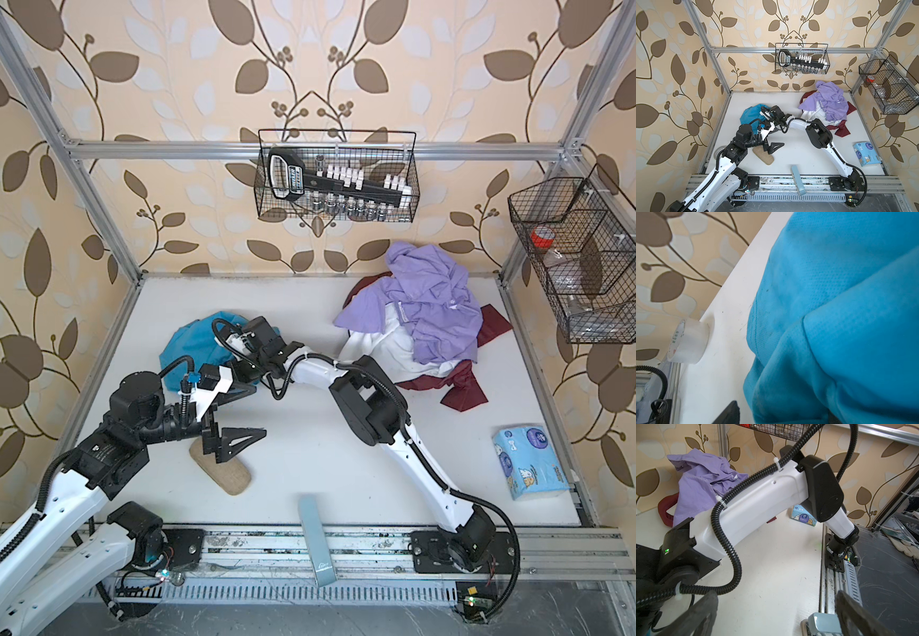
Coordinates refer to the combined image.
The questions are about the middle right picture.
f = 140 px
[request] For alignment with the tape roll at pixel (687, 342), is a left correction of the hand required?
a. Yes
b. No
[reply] a.
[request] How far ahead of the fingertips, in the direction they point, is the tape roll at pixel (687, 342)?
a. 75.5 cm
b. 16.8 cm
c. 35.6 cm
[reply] b.
